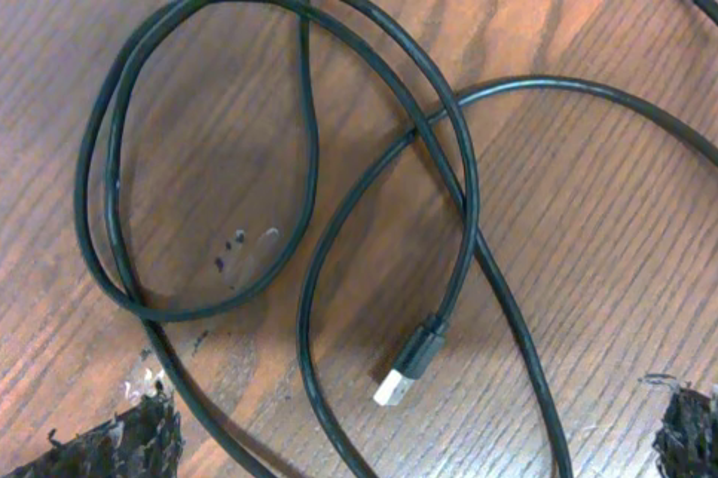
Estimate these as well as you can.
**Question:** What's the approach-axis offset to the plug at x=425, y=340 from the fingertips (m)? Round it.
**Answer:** 0.06 m along the approach axis.

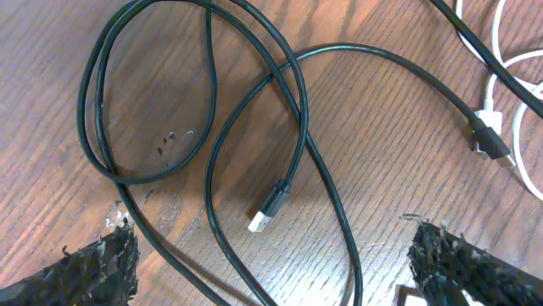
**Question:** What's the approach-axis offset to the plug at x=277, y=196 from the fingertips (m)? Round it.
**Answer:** 0.06 m along the approach axis.

